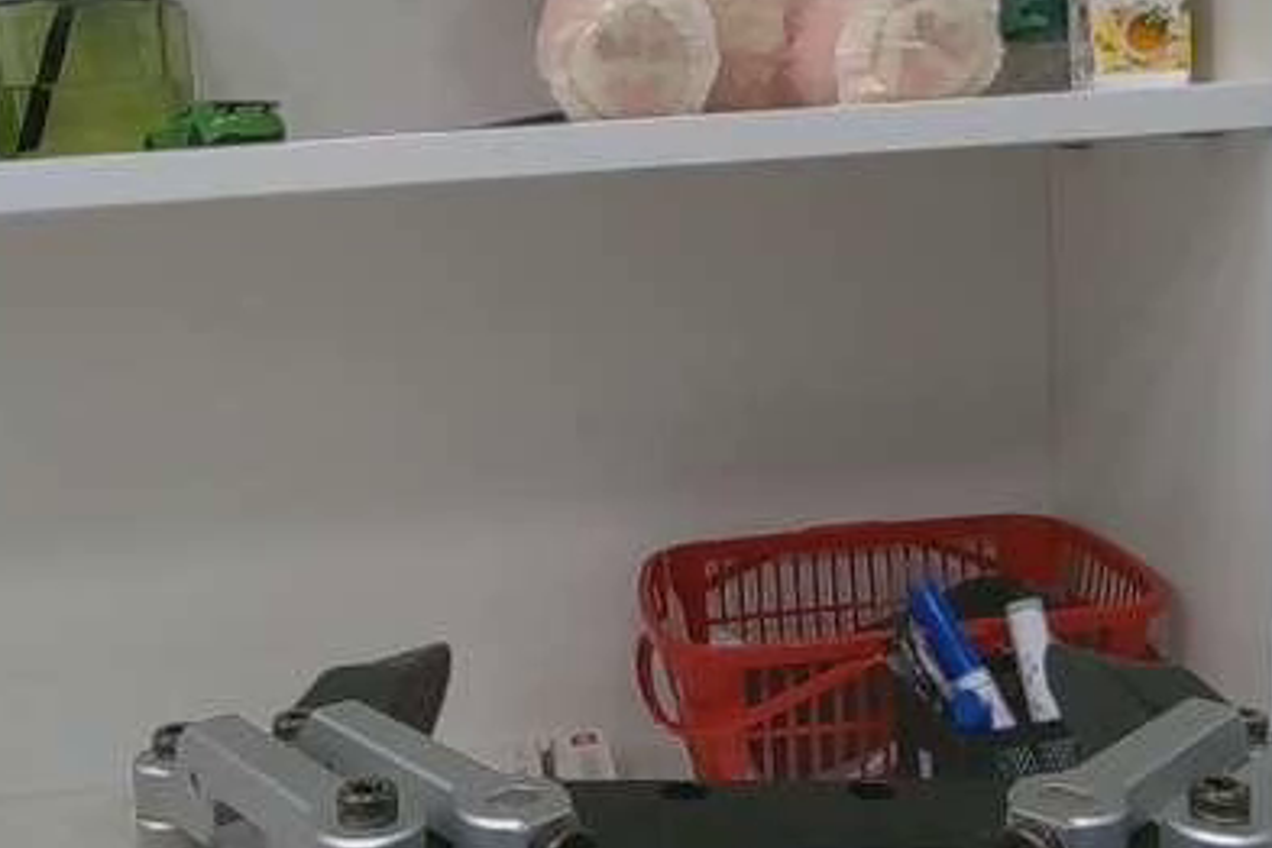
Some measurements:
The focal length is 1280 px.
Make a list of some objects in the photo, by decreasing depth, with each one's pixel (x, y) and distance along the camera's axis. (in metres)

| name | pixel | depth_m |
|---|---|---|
| red plastic basket | [765, 655] | 0.566 |
| green toy car | [199, 124] | 0.529 |
| blue marker | [975, 703] | 0.482 |

